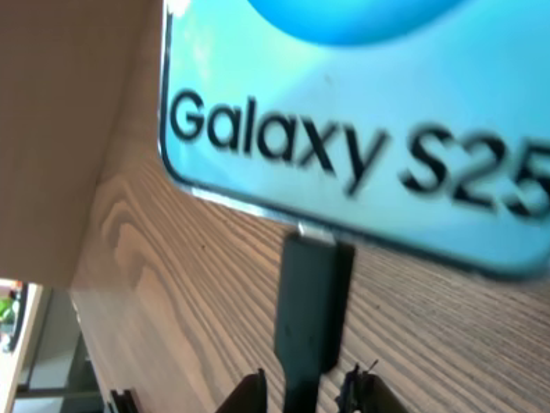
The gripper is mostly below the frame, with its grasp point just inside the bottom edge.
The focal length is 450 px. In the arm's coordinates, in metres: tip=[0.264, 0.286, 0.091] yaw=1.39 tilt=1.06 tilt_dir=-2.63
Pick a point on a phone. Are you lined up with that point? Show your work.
Phone: pixel (393, 110)
Spot straight below the gripper: (533, 386)
Offset right in the picture ≈ 0.045 m, after correcting for the viewing angle (in raw pixels, the point is left of the landing spot)
Offset up in the picture ≈ 0.037 m
Picture right, in the arm's axes = (cos(yaw), sin(yaw)) = (cos(1.39), sin(1.39)) = (0.180, 0.984)
Picture up, in the arm's axes = (-sin(yaw), cos(yaw)) = (-0.984, 0.180)
Move = offset right × picture right + offset up × picture up = 0.045 × (0.180, 0.984) + 0.037 × (-0.984, 0.180) = (-0.028, 0.051) m
New position = tip + move = (0.264, 0.286) + (-0.028, 0.051) = (0.236, 0.337) m
Distance to move = √((-0.028)² + 0.051²) = 0.058 m
Lined up (within 0.02 m)? 0.058 ≥ 0.02, so no
